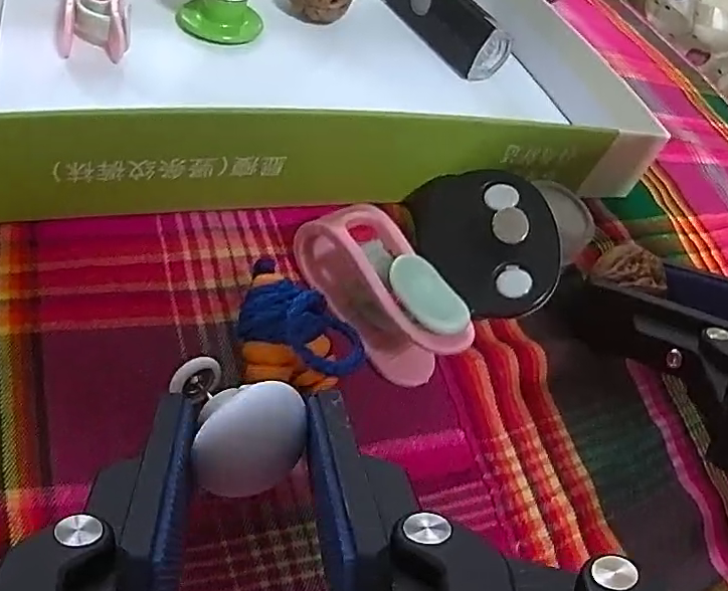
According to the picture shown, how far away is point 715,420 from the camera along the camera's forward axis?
120mm

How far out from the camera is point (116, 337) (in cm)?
13.2

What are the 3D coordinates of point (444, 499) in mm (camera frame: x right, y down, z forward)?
(20, 47, 138)

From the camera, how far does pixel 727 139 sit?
0.346 m

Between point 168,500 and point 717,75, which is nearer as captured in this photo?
point 168,500

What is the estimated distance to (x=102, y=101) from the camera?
175 mm

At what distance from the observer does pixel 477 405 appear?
0.512 feet

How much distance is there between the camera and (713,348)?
134mm

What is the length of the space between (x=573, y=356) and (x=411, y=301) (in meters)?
0.068

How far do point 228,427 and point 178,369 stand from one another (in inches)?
1.36

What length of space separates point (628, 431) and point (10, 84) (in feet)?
0.718

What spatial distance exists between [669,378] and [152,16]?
22.9 centimetres

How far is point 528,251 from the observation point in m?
0.169

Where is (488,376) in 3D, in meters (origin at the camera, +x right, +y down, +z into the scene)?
(0.033, 0.021, 0.162)

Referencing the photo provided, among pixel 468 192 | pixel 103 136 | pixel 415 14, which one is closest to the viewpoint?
pixel 103 136

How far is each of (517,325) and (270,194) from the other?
0.080m

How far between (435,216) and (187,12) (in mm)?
126

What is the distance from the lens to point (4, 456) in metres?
0.107

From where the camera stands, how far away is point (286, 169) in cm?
15.9

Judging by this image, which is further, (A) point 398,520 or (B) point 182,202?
(B) point 182,202

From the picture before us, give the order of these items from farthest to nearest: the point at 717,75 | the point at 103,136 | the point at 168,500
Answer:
the point at 717,75, the point at 103,136, the point at 168,500

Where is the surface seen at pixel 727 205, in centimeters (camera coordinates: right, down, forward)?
(19.4, -4.2, 28.4)

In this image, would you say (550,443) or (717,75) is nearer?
(550,443)
